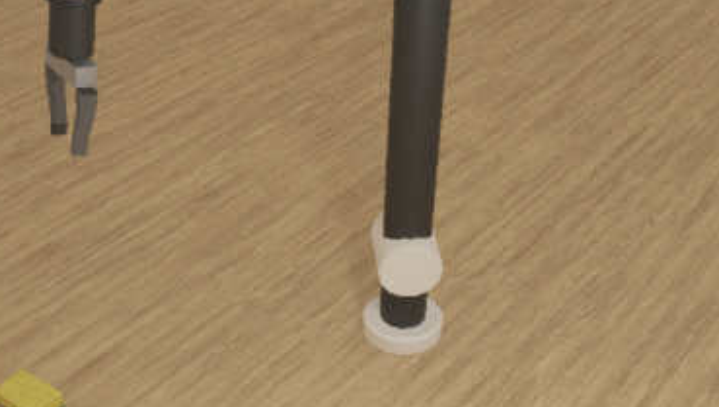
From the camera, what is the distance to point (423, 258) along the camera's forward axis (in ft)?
5.212

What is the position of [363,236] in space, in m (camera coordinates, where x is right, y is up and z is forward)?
(0.007, -0.063, 1.958)

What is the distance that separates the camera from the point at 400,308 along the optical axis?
166.2cm

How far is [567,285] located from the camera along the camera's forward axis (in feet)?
6.046

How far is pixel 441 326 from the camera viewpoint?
1706mm

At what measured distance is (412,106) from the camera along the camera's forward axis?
4.797ft

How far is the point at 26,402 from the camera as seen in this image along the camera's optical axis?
1.540 meters

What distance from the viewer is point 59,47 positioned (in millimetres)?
1393

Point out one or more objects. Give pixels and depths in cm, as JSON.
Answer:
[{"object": "sponge", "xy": [28, 398], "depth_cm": 154.7}]

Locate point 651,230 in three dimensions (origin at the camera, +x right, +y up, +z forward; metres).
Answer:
(0.553, -0.053, 1.986)

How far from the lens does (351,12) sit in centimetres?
281.1
